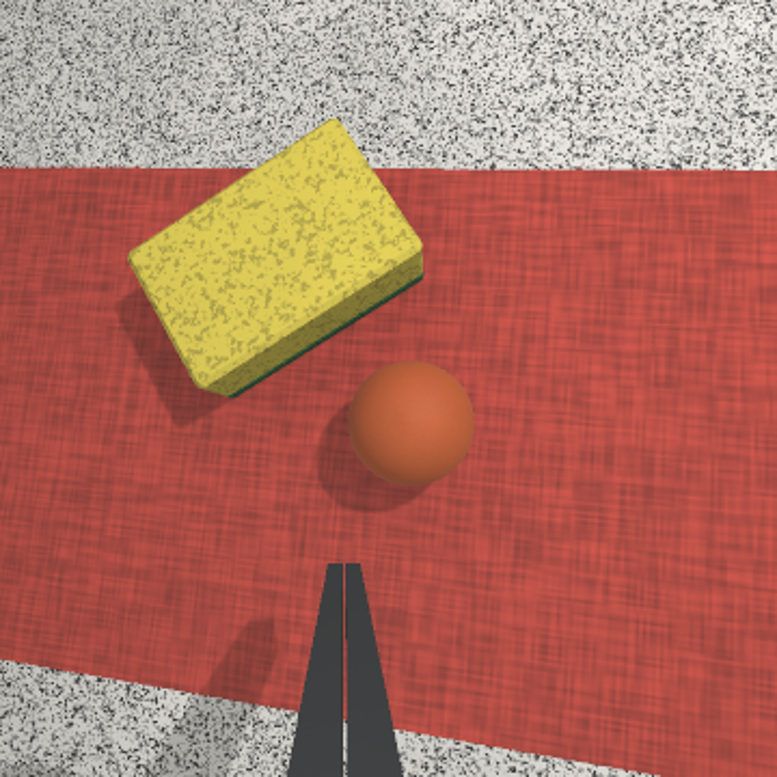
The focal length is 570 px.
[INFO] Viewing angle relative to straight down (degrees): 9
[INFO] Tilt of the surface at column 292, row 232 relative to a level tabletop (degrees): 0
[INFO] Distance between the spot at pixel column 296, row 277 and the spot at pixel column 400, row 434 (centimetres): 7
